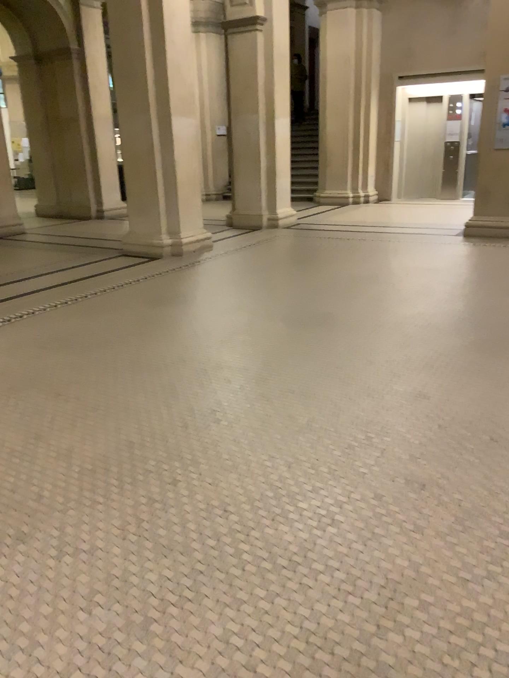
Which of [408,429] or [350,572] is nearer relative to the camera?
[350,572]

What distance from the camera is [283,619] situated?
1.71 meters

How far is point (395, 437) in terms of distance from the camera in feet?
8.95

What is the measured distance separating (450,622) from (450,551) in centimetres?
32

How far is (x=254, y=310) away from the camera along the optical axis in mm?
4848

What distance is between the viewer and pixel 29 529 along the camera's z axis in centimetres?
215

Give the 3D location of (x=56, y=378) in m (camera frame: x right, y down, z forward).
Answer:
(-1.25, 0.30, 3.57)

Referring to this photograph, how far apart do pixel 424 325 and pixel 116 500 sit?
9.19 ft

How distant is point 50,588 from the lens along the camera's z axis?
1869 millimetres

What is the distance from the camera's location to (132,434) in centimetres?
284

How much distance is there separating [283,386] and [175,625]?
1.78m

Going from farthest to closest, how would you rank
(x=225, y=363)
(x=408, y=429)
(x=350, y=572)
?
(x=225, y=363), (x=408, y=429), (x=350, y=572)

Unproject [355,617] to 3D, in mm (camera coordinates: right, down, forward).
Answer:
(309, 868, 1713)

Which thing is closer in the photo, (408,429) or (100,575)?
(100,575)

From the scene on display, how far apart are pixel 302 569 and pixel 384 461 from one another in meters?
0.78

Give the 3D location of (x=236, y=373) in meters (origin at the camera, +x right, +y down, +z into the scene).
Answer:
(-0.11, 0.26, 3.56)

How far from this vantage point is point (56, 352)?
403 centimetres

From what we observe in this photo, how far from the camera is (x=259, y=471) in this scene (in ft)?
8.17

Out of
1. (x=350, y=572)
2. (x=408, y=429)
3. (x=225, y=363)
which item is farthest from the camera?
(x=225, y=363)

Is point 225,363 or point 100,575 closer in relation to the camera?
point 100,575

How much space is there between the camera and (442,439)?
2.68 metres

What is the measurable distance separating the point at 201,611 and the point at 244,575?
20cm

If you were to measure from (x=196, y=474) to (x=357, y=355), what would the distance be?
1667 millimetres
